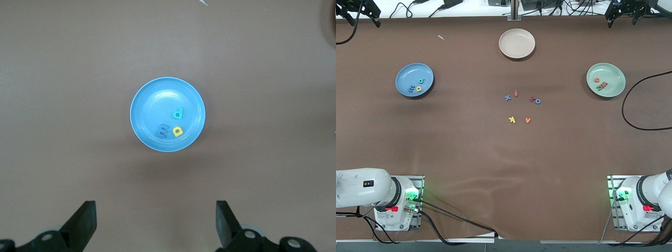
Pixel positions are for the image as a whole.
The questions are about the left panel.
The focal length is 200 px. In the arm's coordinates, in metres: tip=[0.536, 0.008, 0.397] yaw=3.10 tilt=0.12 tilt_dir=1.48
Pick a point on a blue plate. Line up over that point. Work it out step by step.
Blue plate: at (157, 103)
Going straight down, the gripper lands at: (166, 121)
Gap right in the image ~ -0.024 m
Gap up in the image ~ 0.048 m
Image right, in the arm's axes = (cos(yaw), sin(yaw)) = (cos(3.10), sin(3.10)) = (-0.999, 0.042)
Image up, in the arm's axes = (-sin(yaw), cos(yaw)) = (-0.042, -0.999)
Move = gap right * image right + gap up * image up = -0.024 * (-0.999, 0.042) + 0.048 * (-0.042, -0.999) = (0.022, -0.049) m
New position = tip + move = (0.536, 0.008) + (0.022, -0.049) = (0.558, -0.041) m
Length of the move = sqrt(0.022**2 + (-0.049)**2) = 0.054 m
Lined up before the move (within 0.02 m)? 0.054 >= 0.02, so no
